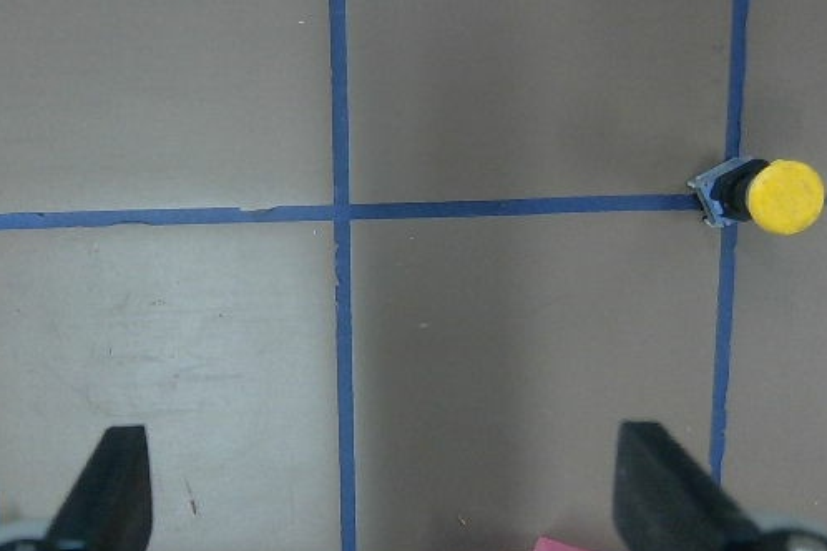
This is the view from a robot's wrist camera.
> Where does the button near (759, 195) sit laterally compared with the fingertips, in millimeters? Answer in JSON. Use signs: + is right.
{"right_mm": 208}
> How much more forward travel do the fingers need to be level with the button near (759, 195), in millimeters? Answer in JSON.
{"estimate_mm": 256}
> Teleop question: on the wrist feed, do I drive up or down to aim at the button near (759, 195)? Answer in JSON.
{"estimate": "up"}
